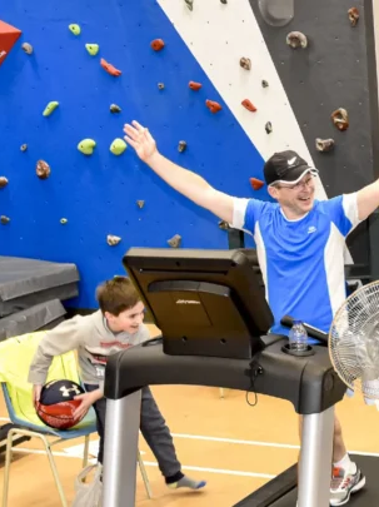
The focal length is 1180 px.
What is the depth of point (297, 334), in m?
3.814
